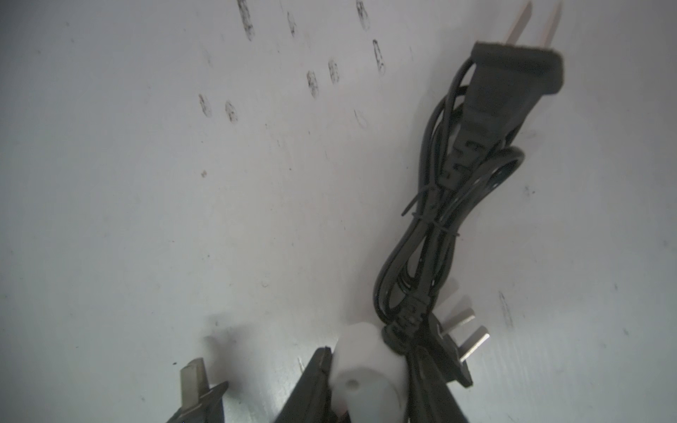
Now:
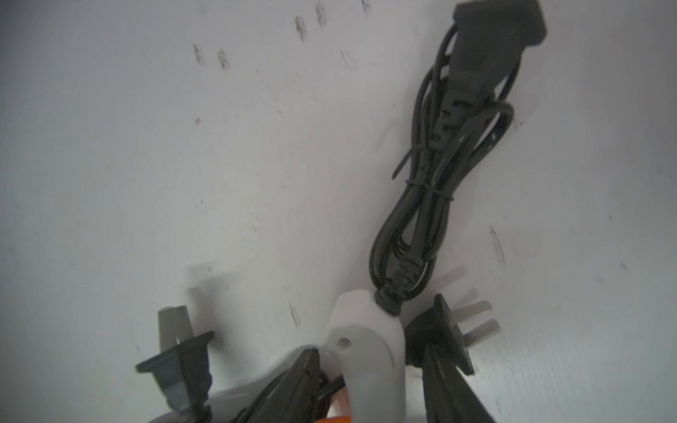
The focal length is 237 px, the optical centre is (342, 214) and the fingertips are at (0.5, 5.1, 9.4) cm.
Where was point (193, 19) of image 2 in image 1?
[201, 70]
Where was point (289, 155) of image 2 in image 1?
[298, 211]
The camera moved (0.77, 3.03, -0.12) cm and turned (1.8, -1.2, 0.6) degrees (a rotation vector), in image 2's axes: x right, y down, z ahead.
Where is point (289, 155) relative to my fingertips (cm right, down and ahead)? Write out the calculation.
Same point in image 1: (298, 211)
Lens distortion: small
Corrected for the turn = (298, 211) rotated by (-1.8, 1.2, -0.6) degrees = (303, 219)
Parallax in y = 219 - 155 = 64 px
Pixels from centre = 219 - 214 = 5 px
Depth = (focal length * move down - pixels from centre * move ahead) / parallax = (237 * 3.03 - 5 * (-0.12)) / 64 = (718.11 - (-0.6)) / 64 = 718.71 / 64 = 11.2 cm
Right of the camera ~ -2.5 cm
Down from the camera ~ -2.6 cm
Offset = (right, down, depth) - fingertips = (-2.5, -2.6, 11.2) - (0.5, 5.1, 9.4) = (-3.0, -7.7, 1.8) cm
Would closing now pinch that exact spot? no
